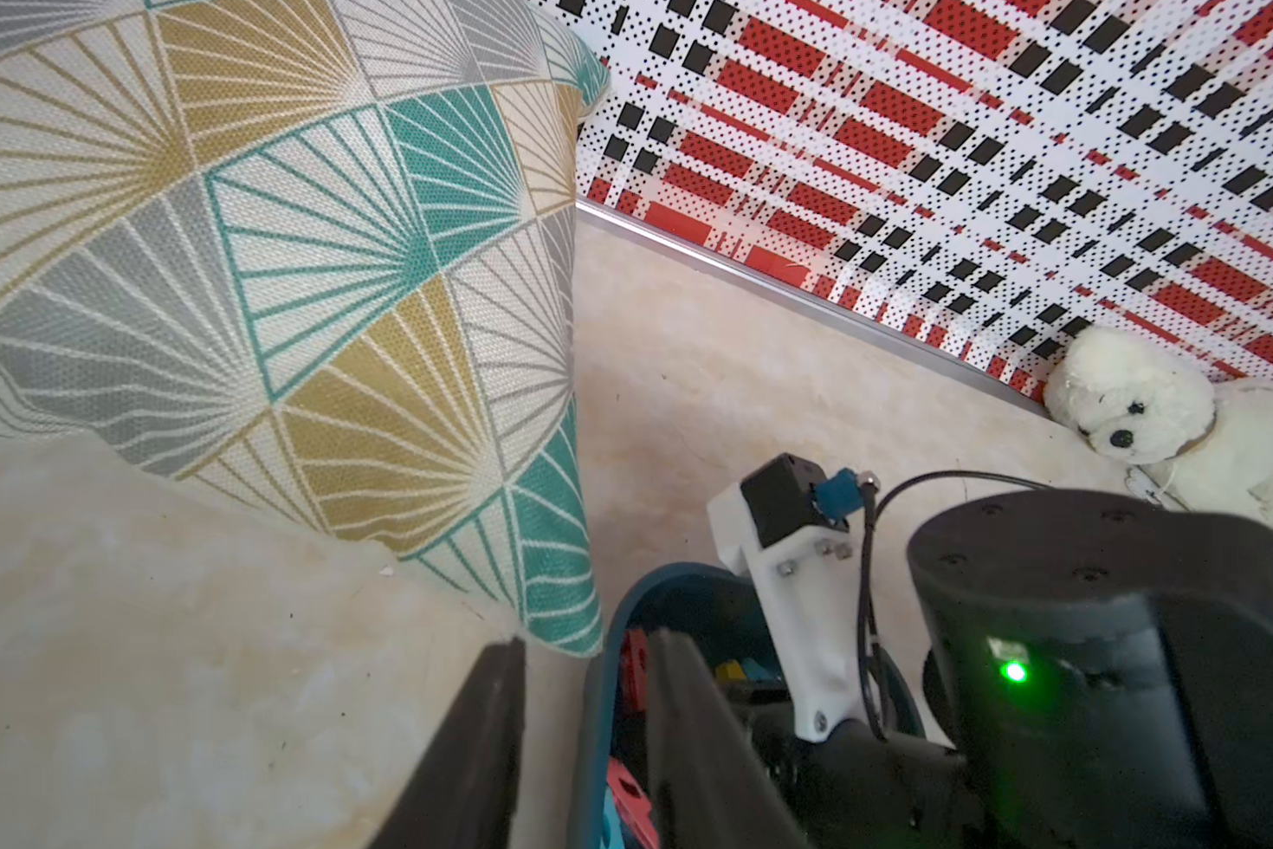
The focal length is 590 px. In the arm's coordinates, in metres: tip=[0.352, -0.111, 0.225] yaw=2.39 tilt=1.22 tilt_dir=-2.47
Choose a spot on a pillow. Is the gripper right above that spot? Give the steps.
Pillow: at (160, 155)
Spot straight below the gripper: (393, 805)
Gap right in the image ≈ -0.126 m
Gap up in the image ≈ 0.142 m
Image right, in the arm's axes = (cos(yaw), sin(yaw)) = (cos(2.39), sin(2.39)) = (-0.731, 0.683)
Image up, in the arm's axes = (-sin(yaw), cos(yaw)) = (-0.683, -0.731)
Move = gap right × image right + gap up × image up = -0.126 × (-0.731, 0.683) + 0.142 × (-0.683, -0.731) = (-0.005, -0.190) m
Target = tip + move = (0.352, -0.111) + (-0.005, -0.190) = (0.347, -0.301) m
Distance to move = √((-0.005)² + (-0.190)²) = 0.190 m
Lined up (within 0.02 m)? 0.190 ≥ 0.02, so no
